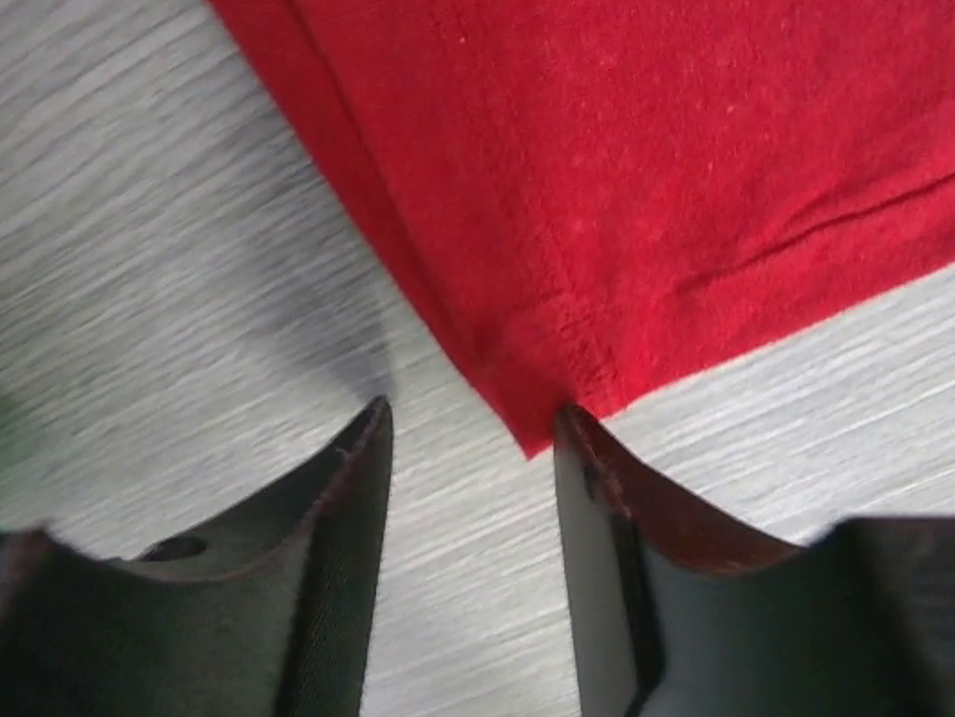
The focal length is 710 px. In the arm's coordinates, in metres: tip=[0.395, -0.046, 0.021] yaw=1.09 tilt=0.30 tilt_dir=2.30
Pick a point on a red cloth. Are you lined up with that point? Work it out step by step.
Red cloth: at (633, 129)
Going straight down, the gripper lands at: (476, 404)
Gap right in the picture ≈ 0.027 m
Gap up in the picture ≈ 0.059 m
Picture right, in the arm's axes = (cos(yaw), sin(yaw)) = (cos(1.09), sin(1.09)) = (0.462, 0.887)
Picture up, in the arm's axes = (-sin(yaw), cos(yaw)) = (-0.887, 0.462)
Move = gap right × picture right + gap up × picture up = 0.027 × (0.462, 0.887) + 0.059 × (-0.887, 0.462) = (-0.040, 0.051) m
New position = tip + move = (0.395, -0.046) + (-0.040, 0.051) = (0.355, 0.005) m
Distance to move = √((-0.040)² + 0.051²) = 0.065 m
Lined up (within 0.02 m)? 0.065 ≥ 0.02, so no
